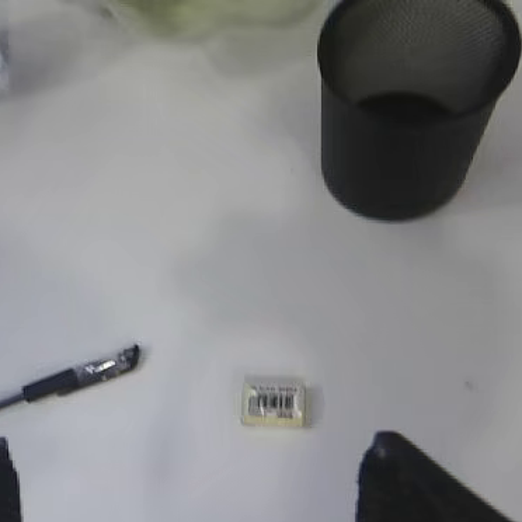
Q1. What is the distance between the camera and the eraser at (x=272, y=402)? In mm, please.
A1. 353 millimeters.

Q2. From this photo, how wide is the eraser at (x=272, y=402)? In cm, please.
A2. 3.4 centimeters.

